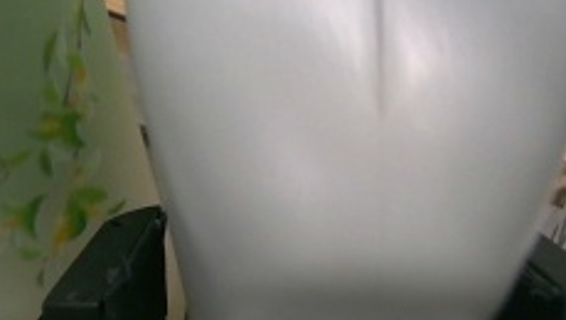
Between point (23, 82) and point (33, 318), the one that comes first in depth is point (23, 82).
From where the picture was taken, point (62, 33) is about 4 inches away.
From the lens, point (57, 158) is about 5 inches away.
